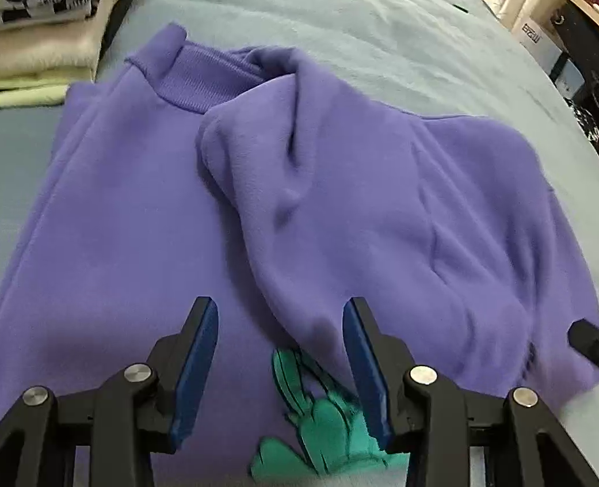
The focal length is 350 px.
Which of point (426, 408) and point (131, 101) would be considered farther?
point (131, 101)

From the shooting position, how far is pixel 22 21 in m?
0.171

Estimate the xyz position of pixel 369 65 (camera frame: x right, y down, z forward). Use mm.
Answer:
(83, -203, 370)

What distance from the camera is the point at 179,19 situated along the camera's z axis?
0.316m

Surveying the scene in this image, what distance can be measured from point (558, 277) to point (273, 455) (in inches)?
12.82

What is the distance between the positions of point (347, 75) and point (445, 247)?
22.6cm

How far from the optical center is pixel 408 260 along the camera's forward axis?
7.77 inches

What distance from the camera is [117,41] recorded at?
279 mm

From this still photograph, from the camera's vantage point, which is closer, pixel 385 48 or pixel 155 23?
pixel 155 23

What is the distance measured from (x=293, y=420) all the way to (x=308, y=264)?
78 millimetres

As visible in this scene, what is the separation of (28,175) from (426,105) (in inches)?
15.56

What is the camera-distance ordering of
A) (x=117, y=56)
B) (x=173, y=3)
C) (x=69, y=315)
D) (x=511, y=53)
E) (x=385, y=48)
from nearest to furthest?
(x=69, y=315) < (x=117, y=56) < (x=173, y=3) < (x=385, y=48) < (x=511, y=53)

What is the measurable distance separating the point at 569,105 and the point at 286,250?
3.872ft

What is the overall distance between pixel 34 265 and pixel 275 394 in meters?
0.140

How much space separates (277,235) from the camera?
0.163 m

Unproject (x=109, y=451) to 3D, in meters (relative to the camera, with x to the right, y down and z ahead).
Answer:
(-0.034, 0.040, 0.051)

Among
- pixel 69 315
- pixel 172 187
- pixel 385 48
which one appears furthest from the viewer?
pixel 385 48

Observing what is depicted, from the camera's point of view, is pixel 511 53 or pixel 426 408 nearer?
pixel 426 408

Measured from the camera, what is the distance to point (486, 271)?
22.2 centimetres

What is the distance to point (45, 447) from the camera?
5.0 centimetres

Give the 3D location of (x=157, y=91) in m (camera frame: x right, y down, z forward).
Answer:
(-0.100, -0.107, 0.222)

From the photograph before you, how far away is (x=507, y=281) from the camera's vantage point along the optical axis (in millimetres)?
229

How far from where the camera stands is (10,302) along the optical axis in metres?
0.131
